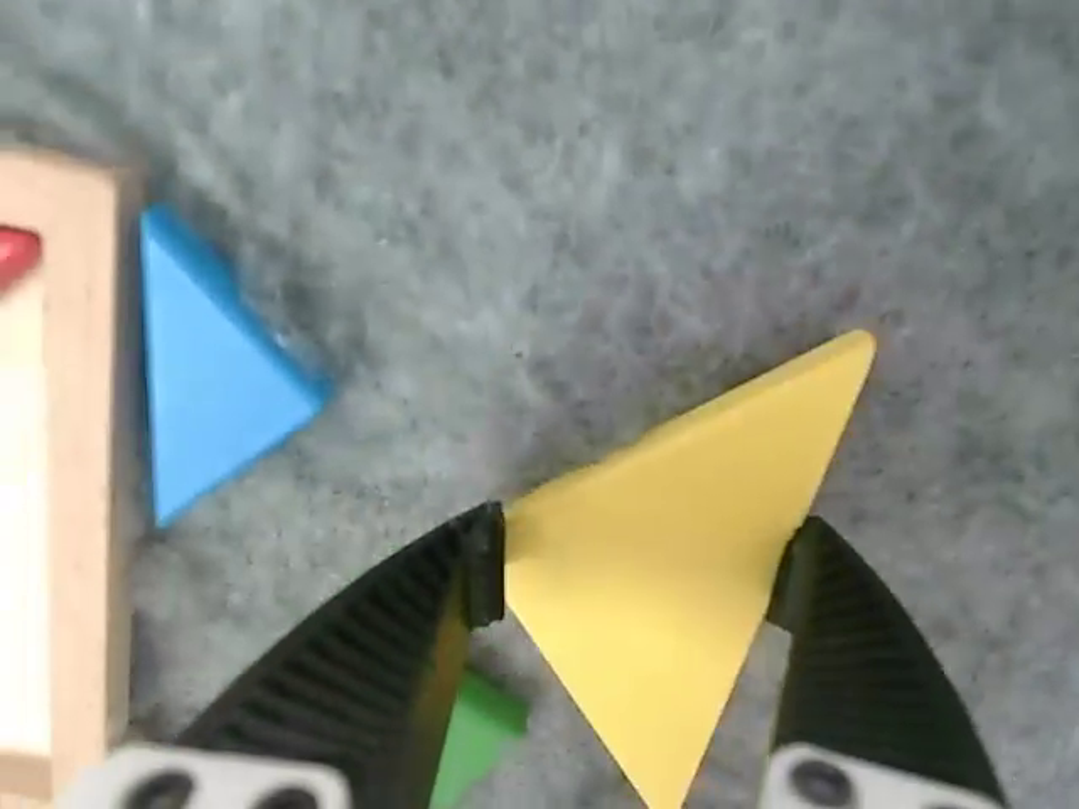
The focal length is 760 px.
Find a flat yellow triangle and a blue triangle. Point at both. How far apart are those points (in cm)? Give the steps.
Flat yellow triangle: pixel (675, 575), depth: about 11.8 cm
Blue triangle: pixel (204, 380), depth: about 10.7 cm
Gap in the image plane: about 7.4 cm
Depth gap = 11.8 - 10.7 = 1.1 cm
Distance = sqrt(gap in the image plane^2 + depth gap^2) = sqrt(7.4^2 + 1.1^2) = 7.5 cm
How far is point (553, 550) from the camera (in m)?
0.118
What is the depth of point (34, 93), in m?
0.101
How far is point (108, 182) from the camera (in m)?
0.098
